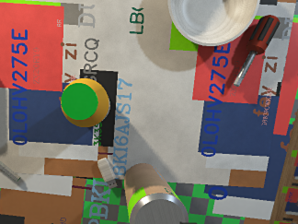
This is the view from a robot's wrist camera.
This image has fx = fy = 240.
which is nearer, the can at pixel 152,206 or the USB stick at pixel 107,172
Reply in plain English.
The can is closer.

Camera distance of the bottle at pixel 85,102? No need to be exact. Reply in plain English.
I'd estimate 0.20 m.

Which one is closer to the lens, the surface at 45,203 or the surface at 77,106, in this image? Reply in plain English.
The surface at 77,106, it seems.

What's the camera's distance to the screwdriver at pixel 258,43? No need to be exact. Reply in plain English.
Maybe 0.33 m.

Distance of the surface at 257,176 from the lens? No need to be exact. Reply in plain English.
It's about 0.36 m away.

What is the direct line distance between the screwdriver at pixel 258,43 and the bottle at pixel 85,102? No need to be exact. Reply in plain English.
It's about 0.24 m.

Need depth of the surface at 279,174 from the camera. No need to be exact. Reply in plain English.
Depth: 0.37 m.

